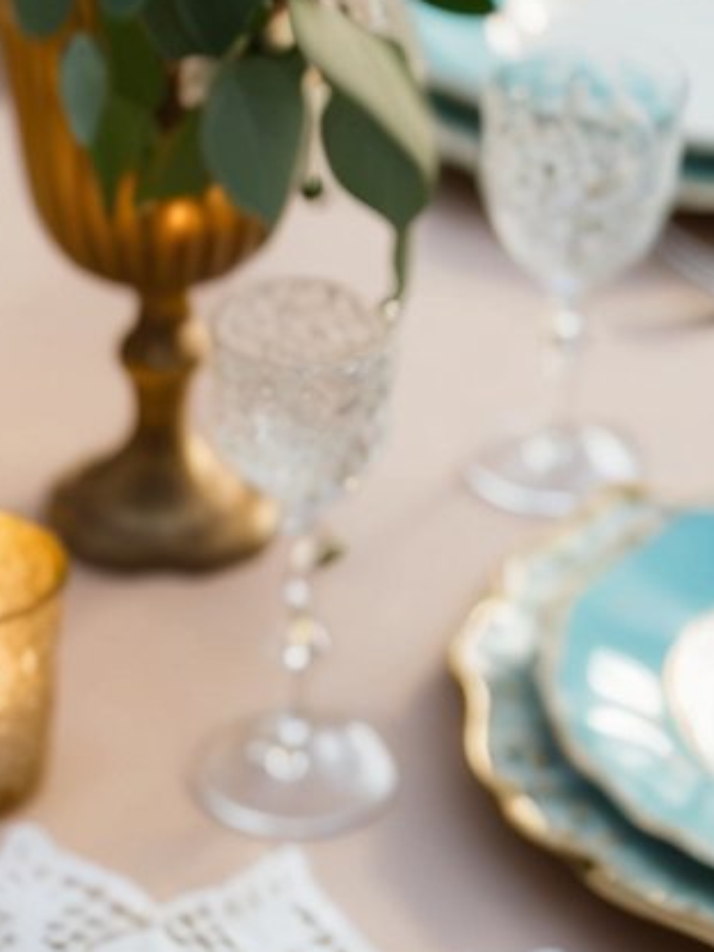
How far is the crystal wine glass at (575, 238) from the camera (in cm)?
134.2
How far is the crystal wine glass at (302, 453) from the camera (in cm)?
116.7
